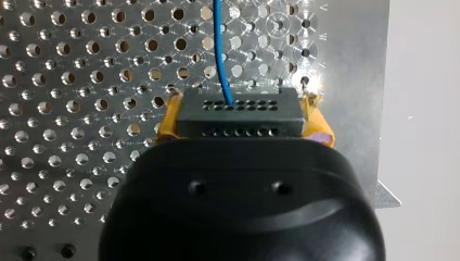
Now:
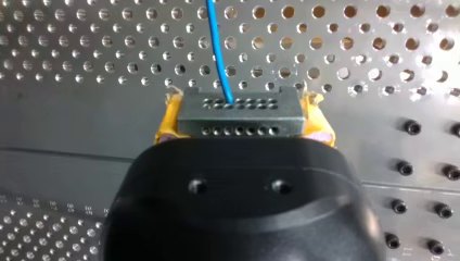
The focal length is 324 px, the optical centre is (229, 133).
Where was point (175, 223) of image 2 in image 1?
on the gripper
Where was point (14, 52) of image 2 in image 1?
out of view
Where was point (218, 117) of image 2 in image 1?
moved
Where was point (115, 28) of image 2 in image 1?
out of view
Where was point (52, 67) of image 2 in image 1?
out of view
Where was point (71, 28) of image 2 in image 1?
out of view
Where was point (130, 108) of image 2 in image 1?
out of view
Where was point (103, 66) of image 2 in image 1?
out of view
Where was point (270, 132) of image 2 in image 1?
moved
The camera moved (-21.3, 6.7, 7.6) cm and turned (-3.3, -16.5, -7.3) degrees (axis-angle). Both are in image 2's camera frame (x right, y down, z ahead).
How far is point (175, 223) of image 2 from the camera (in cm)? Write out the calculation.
Same point in image 1: it moves with the camera, so can't triangulate
Depth by eye ≈ 6.4 cm
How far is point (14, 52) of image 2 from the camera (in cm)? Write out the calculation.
Same point in image 1: out of view, so can't triangulate
Depth by eye ≈ 28.2 cm
